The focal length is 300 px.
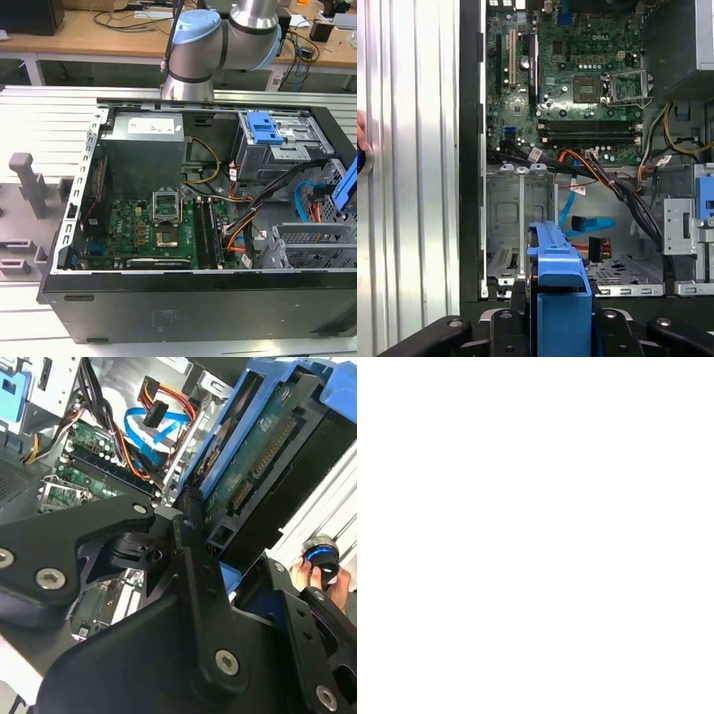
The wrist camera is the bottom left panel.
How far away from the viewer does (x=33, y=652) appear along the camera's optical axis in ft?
0.21

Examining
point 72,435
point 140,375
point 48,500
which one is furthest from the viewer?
point 48,500

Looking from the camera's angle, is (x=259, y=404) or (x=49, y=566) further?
(x=259, y=404)

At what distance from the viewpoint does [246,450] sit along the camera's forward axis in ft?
0.39

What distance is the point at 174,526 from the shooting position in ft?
0.37

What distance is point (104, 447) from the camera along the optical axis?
0.44 m

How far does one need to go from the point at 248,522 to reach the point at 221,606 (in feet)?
0.14

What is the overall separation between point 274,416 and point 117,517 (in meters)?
0.07

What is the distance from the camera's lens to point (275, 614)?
0.311ft

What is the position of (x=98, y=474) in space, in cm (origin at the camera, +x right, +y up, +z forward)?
(-12.2, 9.4, 45.9)

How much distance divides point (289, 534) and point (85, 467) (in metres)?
0.36

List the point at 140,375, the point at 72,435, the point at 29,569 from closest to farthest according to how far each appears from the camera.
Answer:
the point at 29,569 → the point at 140,375 → the point at 72,435

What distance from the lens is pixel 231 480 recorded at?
12.1 cm

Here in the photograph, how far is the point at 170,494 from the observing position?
348 millimetres

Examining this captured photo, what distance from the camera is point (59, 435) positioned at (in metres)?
0.44

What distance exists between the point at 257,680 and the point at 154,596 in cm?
4.6

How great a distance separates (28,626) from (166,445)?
0.36m

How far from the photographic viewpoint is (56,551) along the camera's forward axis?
0.08m

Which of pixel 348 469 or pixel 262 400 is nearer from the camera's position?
pixel 262 400

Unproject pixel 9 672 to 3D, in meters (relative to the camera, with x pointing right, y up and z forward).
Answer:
(-0.036, -0.029, 0.066)

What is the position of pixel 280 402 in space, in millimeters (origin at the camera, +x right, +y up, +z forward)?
(37, 49, 105)

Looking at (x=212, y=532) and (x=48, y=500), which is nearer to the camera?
(x=212, y=532)

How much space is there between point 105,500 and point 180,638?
5.6cm
